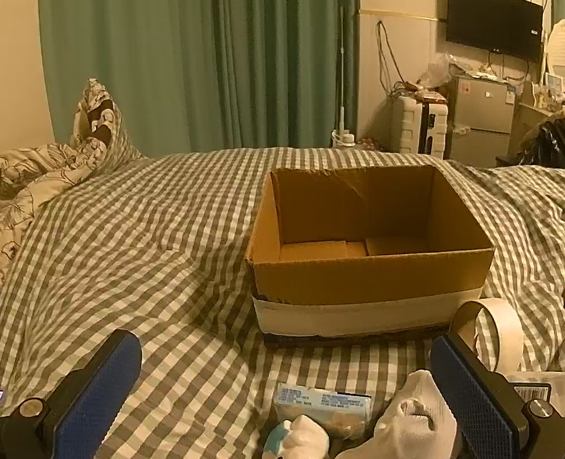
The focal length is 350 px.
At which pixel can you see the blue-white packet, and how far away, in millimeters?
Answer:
(322, 405), 234 mm
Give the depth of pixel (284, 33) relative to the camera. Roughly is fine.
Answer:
~2052 mm
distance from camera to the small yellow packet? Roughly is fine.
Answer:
I can't tell, because I don't see any small yellow packet.
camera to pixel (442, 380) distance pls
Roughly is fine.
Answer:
~94 mm
